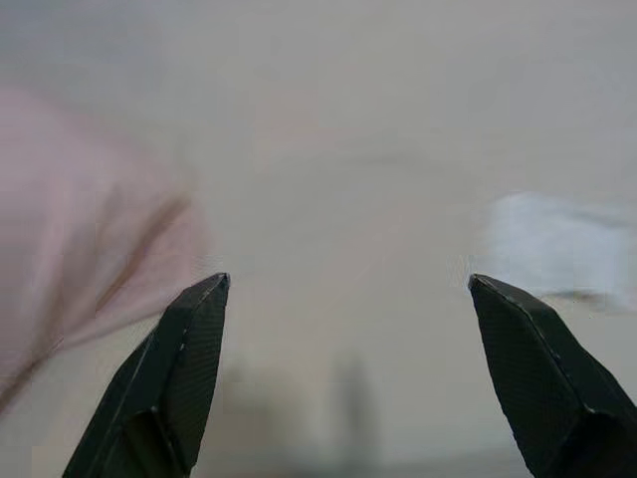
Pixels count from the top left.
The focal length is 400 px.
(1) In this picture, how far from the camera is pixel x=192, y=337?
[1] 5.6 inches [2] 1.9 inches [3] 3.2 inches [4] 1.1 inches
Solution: 3
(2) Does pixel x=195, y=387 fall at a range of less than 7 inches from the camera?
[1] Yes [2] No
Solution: 1
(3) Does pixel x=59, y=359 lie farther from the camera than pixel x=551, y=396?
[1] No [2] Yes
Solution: 2
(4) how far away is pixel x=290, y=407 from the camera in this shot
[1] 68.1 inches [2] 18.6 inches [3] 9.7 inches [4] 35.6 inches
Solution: 3
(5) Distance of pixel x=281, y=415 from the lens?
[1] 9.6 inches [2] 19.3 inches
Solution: 1
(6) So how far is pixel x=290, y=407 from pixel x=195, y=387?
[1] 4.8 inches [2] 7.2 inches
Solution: 2
